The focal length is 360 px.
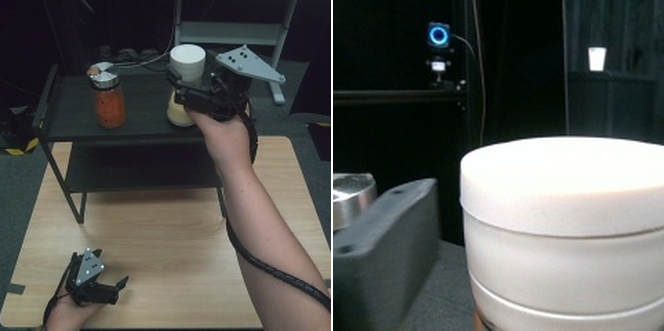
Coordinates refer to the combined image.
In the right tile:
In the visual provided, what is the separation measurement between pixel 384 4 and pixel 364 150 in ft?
1.439

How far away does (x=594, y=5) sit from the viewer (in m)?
2.475

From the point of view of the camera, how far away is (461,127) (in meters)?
1.332

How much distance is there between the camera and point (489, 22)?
3.944 feet

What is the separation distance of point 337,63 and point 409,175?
15.96 inches

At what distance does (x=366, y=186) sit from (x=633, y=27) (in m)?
2.531

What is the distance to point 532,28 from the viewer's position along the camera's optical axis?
3.804 feet

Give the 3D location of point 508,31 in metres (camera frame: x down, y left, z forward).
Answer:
(-0.440, -0.039, 1.187)

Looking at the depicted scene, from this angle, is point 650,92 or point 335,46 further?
point 650,92

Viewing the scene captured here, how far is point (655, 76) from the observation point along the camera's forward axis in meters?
2.249

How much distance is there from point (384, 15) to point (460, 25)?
23.5 centimetres

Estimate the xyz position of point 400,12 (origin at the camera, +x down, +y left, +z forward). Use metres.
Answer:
(-0.475, 0.296, 1.161)

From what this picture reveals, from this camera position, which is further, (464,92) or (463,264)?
(464,92)

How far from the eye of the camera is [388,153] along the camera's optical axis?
1.193 metres

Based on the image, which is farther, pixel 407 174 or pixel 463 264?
pixel 407 174

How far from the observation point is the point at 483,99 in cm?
126.1

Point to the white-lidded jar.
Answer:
[577, 248]

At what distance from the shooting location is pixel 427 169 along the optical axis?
1303mm
